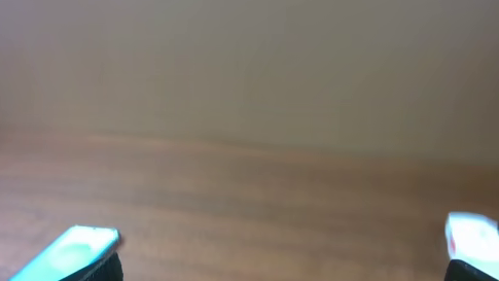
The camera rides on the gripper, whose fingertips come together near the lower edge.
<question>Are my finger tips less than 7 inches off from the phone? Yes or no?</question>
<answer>no</answer>
